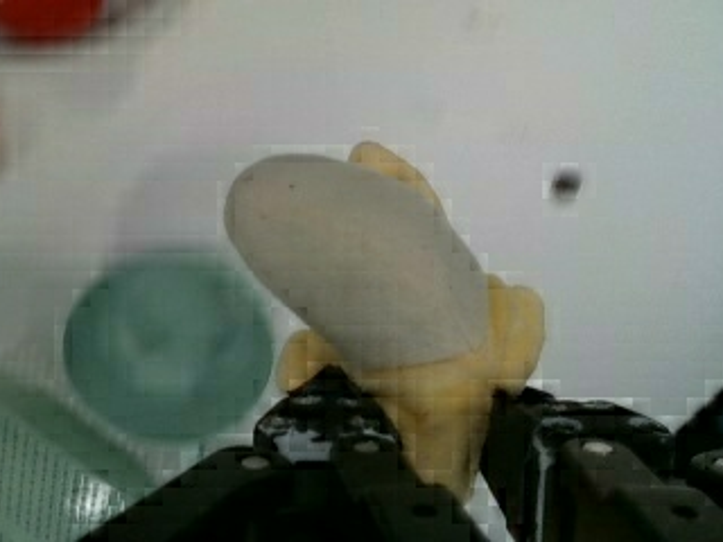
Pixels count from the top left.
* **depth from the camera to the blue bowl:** 0.454 metres
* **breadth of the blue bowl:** 0.139 metres
